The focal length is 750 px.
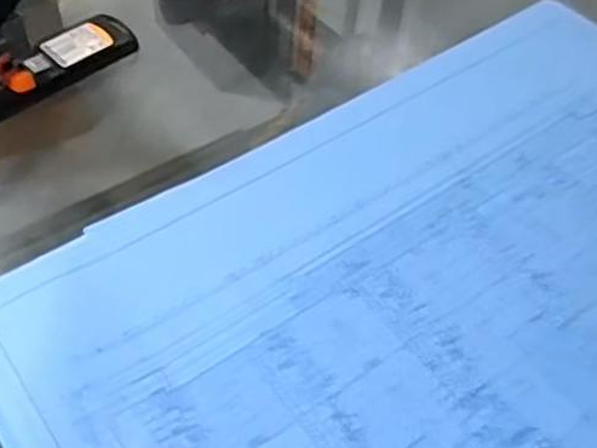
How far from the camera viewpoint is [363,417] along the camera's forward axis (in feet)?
2.218

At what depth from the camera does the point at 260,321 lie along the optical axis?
73.6 cm

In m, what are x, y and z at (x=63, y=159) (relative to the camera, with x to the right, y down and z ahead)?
(-0.642, -0.177, 1.996)

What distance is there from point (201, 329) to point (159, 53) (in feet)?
4.678

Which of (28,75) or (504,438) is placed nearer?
(504,438)

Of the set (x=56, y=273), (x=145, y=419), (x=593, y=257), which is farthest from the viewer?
(x=593, y=257)

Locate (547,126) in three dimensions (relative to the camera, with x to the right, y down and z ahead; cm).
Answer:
(30.2, -12.0, 93.4)

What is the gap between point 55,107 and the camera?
6.421ft

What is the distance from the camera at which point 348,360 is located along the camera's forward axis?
0.711 meters

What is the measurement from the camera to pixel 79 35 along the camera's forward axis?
0.976 m

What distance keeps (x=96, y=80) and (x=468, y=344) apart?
1533 millimetres

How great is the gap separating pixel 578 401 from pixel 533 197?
0.806 ft

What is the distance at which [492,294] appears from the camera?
0.764 m

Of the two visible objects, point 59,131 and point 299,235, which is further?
point 59,131

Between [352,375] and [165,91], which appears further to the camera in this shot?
[165,91]

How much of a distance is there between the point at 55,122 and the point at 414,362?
1522 millimetres

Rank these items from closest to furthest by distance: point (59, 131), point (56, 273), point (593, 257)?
point (56, 273), point (593, 257), point (59, 131)

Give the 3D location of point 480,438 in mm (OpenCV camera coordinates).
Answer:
(155, 184, 673)

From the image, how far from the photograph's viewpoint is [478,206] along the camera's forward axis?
840 millimetres

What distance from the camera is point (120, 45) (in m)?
0.964

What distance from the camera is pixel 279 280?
0.767m

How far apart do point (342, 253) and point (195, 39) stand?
4.624ft

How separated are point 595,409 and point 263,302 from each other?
1.029 feet
